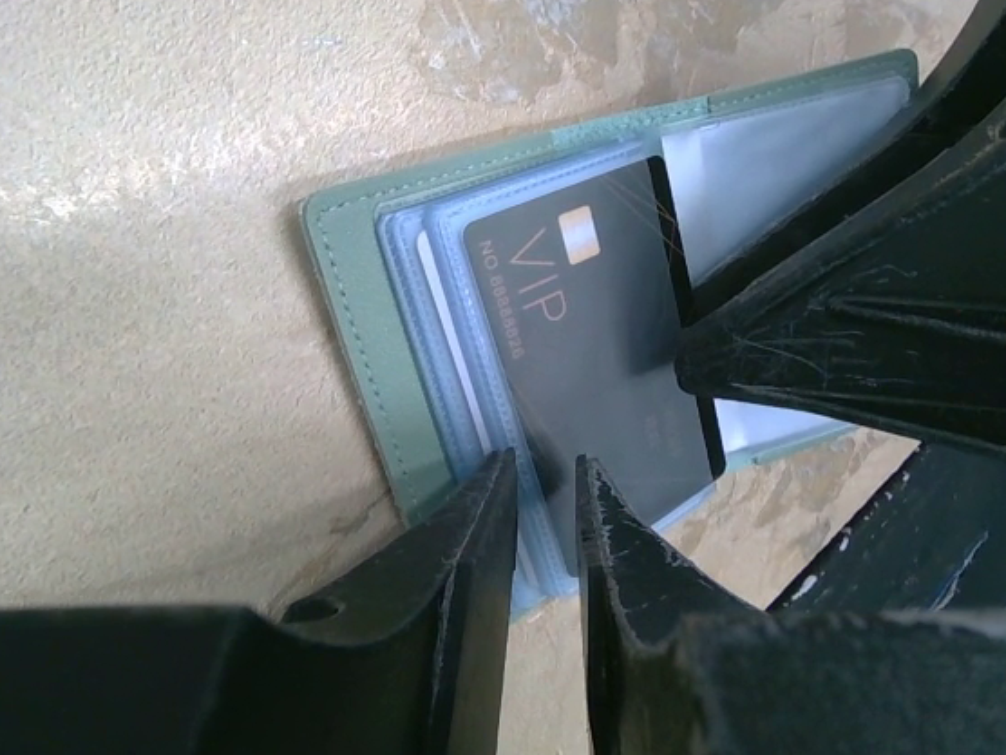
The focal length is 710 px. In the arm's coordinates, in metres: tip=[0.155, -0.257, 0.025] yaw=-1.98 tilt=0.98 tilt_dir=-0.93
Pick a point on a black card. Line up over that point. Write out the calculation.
Black card: at (579, 268)
Going straight down, the gripper lands at: (535, 469)
Gap right in the picture ≈ 0.009 m
Gap up in the picture ≈ 0.043 m
Picture right, in the arm's axes = (cos(yaw), sin(yaw)) = (cos(-1.98), sin(-1.98)) = (-0.398, -0.917)
Picture up, in the arm's axes = (-sin(yaw), cos(yaw)) = (0.917, -0.398)
Move = gap right · picture right + gap up · picture up = 0.009 · (-0.398, -0.917) + 0.043 · (0.917, -0.398) = (0.036, -0.025) m
Target = tip + move = (0.155, -0.257) + (0.036, -0.025) = (0.191, -0.282) m
Distance to move = √(0.036² + (-0.025)²) = 0.044 m
Lined up before the move (within 0.02 m)? 0.044 ≥ 0.02, so no
